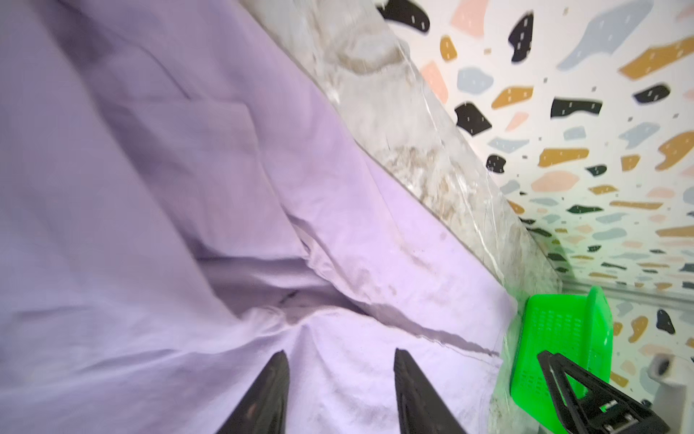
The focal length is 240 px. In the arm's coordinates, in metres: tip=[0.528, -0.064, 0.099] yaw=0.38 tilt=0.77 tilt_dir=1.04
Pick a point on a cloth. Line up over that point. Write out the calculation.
Cloth: pixel (196, 196)
Going straight down, the gripper lands at: (274, 317)
Offset right in the picture ≈ -0.037 m
Offset up in the picture ≈ 0.066 m
Picture right, in the arm's axes = (cos(yaw), sin(yaw)) = (cos(0.38), sin(0.38)) = (0.929, 0.371)
Picture up, in the arm's axes = (-sin(yaw), cos(yaw)) = (-0.371, 0.929)
Move = offset right * picture right + offset up * picture up = -0.037 * (0.929, 0.371) + 0.066 * (-0.371, 0.929) = (-0.059, 0.048) m
Target = tip + move = (0.528, -0.064) + (-0.059, 0.048) = (0.469, -0.016) m
Distance to move = sqrt((-0.059)^2 + 0.048^2) = 0.076 m
Lined up before the move (within 0.02 m)? 0.076 >= 0.02, so no
